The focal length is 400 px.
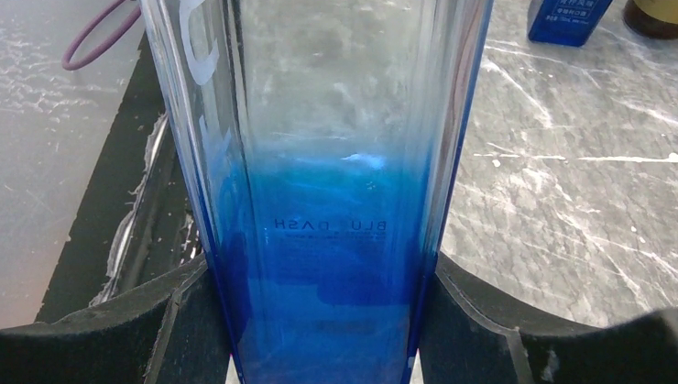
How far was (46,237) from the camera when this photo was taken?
0.346m

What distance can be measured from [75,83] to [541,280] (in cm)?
49.9

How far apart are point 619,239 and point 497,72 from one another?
7.81 inches

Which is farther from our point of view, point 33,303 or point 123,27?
point 123,27

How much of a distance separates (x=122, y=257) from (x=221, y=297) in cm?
26.8

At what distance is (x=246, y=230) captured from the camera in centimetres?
9.2

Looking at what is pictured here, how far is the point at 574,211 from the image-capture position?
0.336 metres

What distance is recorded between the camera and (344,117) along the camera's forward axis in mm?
78

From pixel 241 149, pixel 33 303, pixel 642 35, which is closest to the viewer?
pixel 241 149

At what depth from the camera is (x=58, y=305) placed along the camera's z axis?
1.036ft

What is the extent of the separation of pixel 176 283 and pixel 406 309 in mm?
59

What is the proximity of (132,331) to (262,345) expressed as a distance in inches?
1.99

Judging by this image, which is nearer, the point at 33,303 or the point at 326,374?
the point at 326,374

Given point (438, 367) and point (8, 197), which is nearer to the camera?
point (438, 367)

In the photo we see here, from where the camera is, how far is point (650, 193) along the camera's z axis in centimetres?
34.0

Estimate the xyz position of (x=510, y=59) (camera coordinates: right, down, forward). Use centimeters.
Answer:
(18.3, -14.2, 42.2)

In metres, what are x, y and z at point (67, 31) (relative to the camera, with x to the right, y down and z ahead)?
(-0.324, -0.191, 0.474)

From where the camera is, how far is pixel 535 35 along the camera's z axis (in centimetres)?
42.6

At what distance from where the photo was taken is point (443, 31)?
0.232 feet

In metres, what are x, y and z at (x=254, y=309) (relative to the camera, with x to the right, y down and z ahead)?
(-0.023, 0.031, 0.105)

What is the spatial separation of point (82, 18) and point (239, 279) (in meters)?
0.532

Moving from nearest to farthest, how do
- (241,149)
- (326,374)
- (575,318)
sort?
(241,149), (326,374), (575,318)

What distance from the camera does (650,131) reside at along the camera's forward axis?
1.214ft
